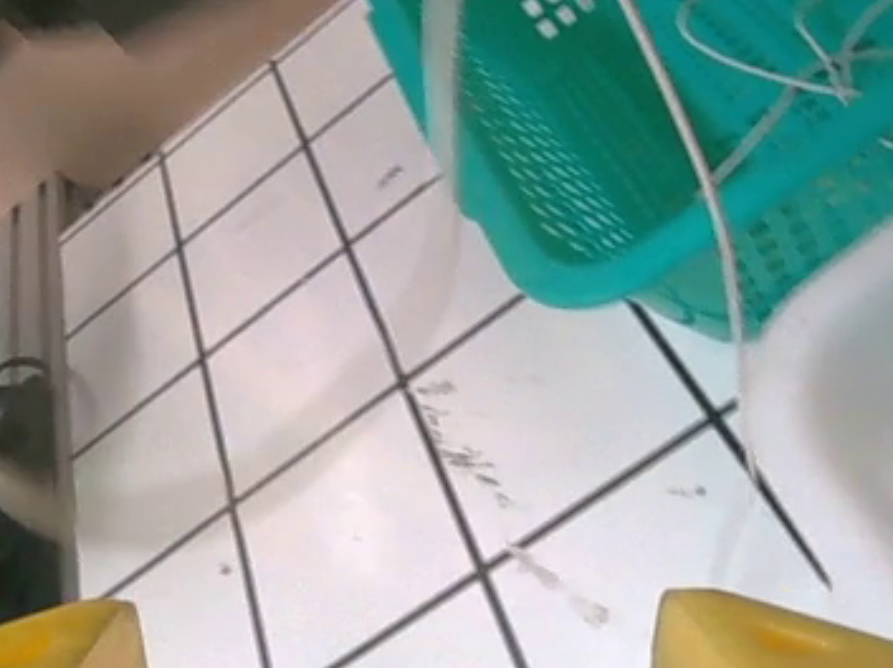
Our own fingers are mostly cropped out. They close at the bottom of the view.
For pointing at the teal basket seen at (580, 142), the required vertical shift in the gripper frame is down.
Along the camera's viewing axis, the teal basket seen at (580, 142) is 43.4 centimetres out.
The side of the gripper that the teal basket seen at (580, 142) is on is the right.
